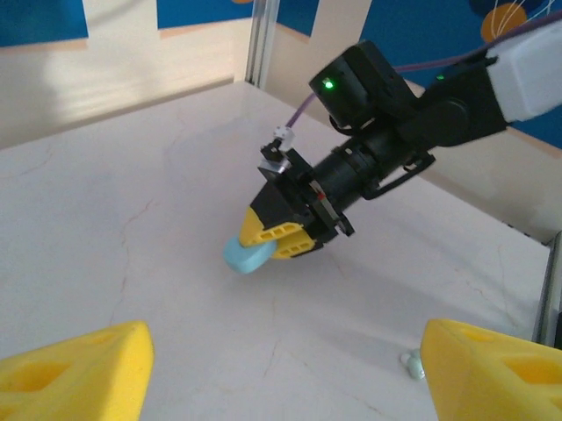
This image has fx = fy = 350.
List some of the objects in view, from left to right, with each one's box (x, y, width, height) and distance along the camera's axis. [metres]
- small white plastic object: [400, 349, 25, 31]; 0.366 m
- small white plastic object: [486, 21, 76, 102]; 0.251 m

